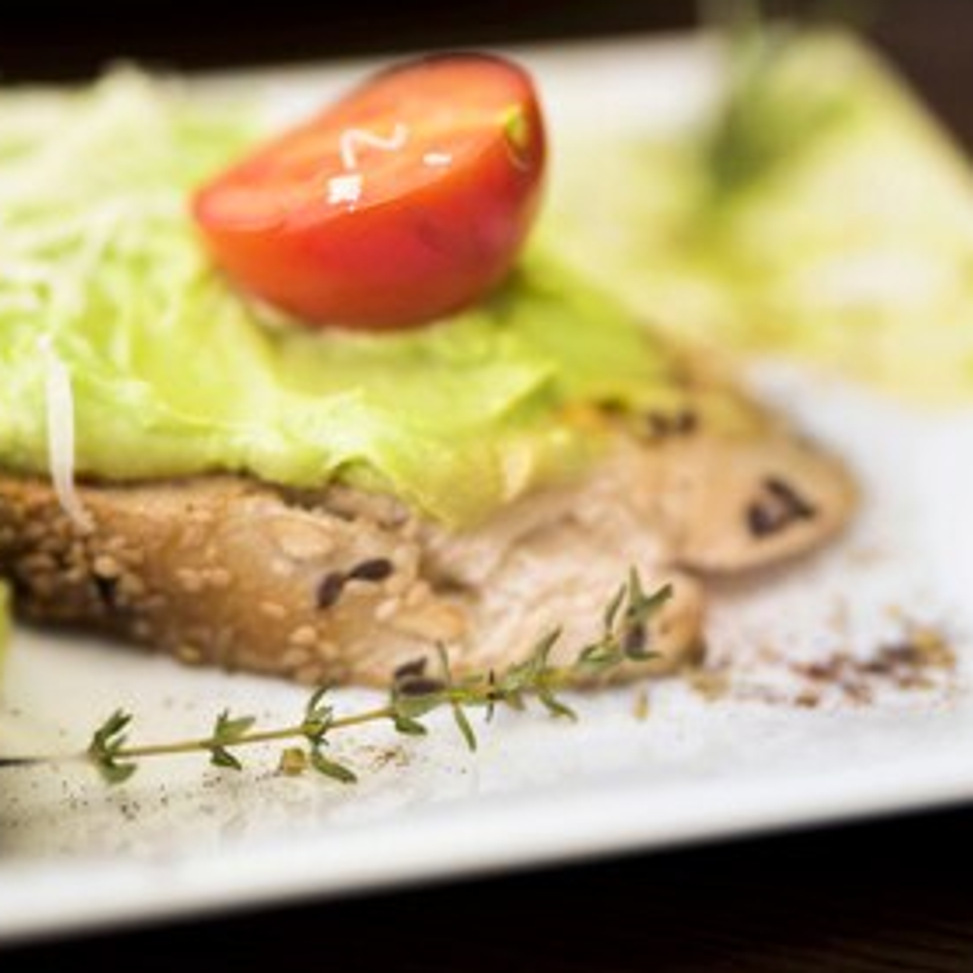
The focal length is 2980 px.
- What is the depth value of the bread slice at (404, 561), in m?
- 0.253m
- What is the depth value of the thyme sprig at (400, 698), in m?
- 0.250m
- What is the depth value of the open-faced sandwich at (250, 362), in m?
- 0.258m
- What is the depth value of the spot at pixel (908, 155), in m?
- 0.330m
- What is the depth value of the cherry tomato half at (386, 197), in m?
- 0.252m
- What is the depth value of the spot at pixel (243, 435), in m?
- 0.251m
